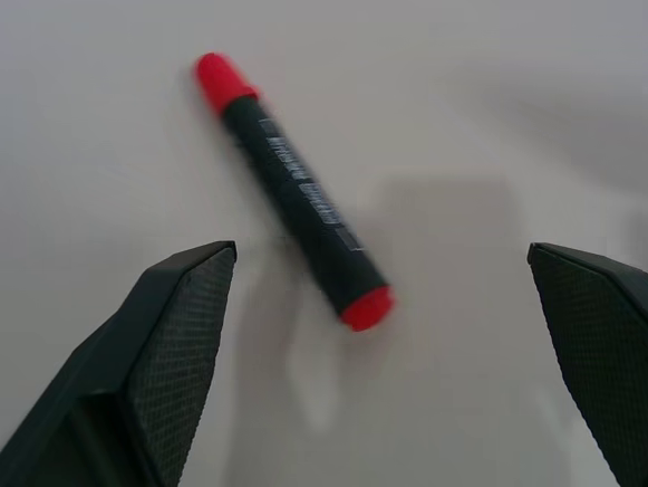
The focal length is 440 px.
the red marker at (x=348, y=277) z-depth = 12cm
